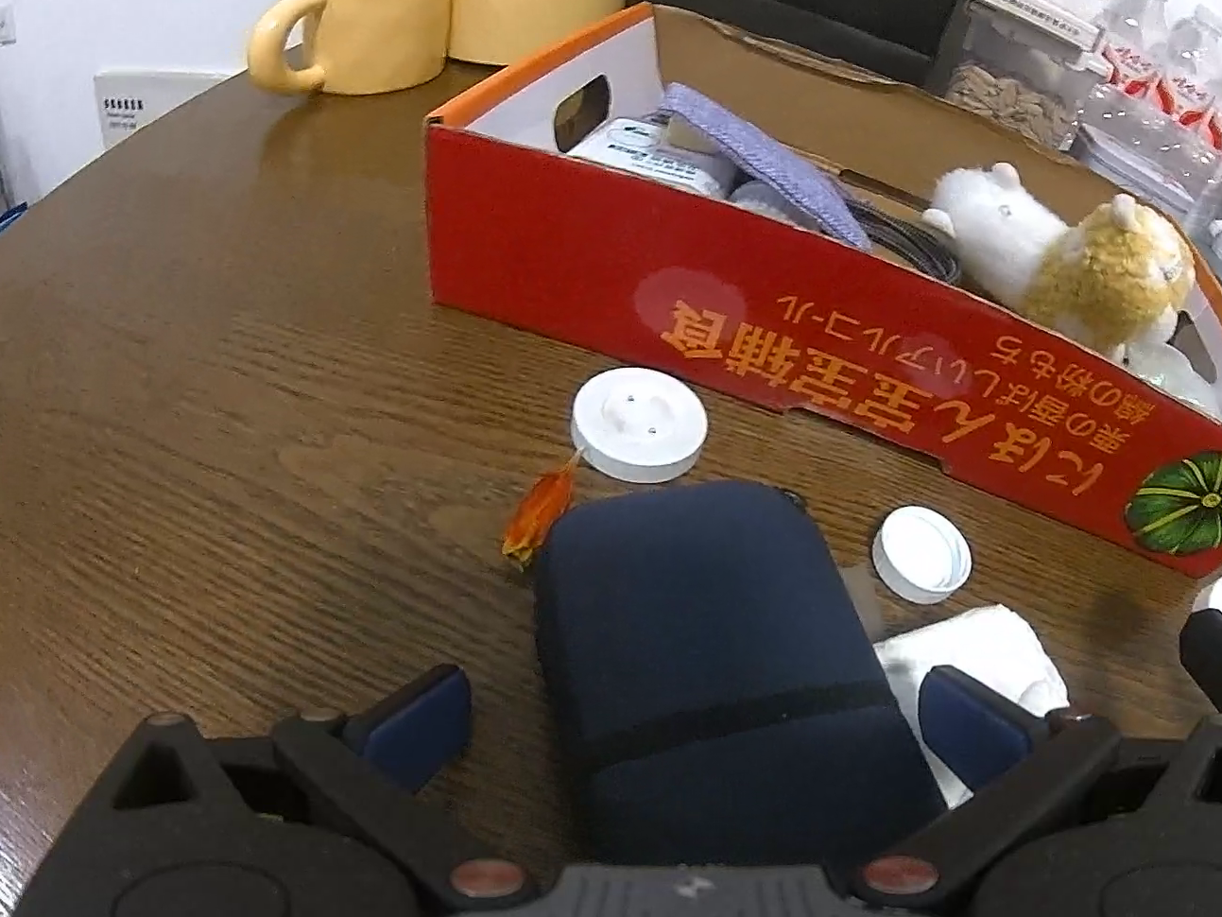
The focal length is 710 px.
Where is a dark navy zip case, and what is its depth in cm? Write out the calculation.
Pixel: (702, 652)
Opposite edges: (550, 711), (874, 651)
Size in pixels = sqrt((874 - 550)^2 + (711 - 651)^2) = 330 px
Actual size: about 6.9 cm
Depth = focal length * actual size / size in pixels = 710 * 6.9 / 330 = 14.8 cm
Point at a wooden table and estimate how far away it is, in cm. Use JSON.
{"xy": [230, 435], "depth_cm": 18.1}
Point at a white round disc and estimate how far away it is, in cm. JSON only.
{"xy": [638, 427], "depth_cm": 20.4}
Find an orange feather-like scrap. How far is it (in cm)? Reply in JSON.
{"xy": [537, 520], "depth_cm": 17.9}
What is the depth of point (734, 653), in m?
0.140
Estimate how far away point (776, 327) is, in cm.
20.4
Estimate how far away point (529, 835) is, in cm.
13.8
